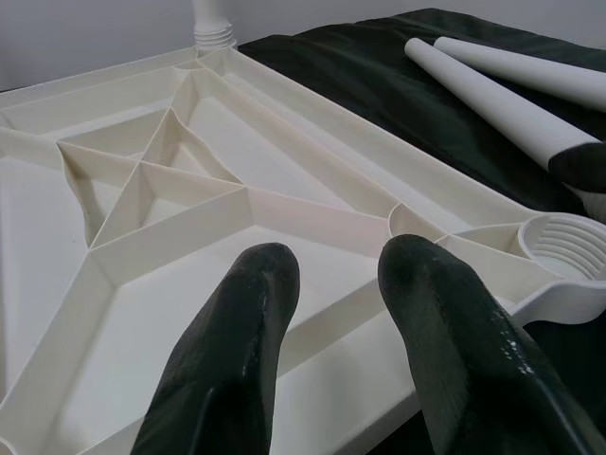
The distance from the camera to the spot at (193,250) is 25.3 cm.
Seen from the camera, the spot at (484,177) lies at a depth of 29.8 cm.
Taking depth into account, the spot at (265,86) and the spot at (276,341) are 39.8 cm apart.
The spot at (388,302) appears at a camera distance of 10.3 cm.
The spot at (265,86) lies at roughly 43.1 cm from the camera.
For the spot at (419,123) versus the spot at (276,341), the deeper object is the spot at (419,123).
